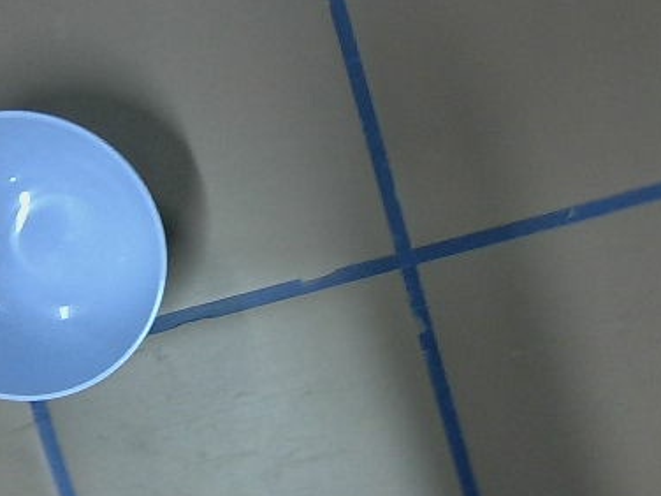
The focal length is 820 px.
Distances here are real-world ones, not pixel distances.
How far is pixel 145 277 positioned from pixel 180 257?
0.124ft

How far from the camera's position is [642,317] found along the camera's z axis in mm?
499

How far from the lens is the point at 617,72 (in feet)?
1.590

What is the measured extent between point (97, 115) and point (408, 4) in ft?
0.635

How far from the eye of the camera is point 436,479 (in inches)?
19.89

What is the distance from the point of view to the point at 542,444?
1.656ft

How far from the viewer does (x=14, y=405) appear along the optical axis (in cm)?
49.3

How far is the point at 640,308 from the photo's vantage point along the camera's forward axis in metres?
0.499

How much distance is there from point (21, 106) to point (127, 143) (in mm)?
65

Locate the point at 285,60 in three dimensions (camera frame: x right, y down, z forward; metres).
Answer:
(-0.026, -0.110, 0.478)

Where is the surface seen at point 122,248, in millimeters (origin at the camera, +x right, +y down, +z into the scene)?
(-122, 1, 475)

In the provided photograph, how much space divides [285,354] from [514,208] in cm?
16.3

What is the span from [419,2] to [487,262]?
0.521ft

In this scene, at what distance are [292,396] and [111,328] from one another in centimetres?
11.7

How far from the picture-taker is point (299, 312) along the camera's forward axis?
49.3 centimetres

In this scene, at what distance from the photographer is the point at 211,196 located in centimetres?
48.5

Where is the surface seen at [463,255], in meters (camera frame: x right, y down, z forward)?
(0.080, 0.005, 0.492)

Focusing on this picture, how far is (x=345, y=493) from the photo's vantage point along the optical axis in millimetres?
504
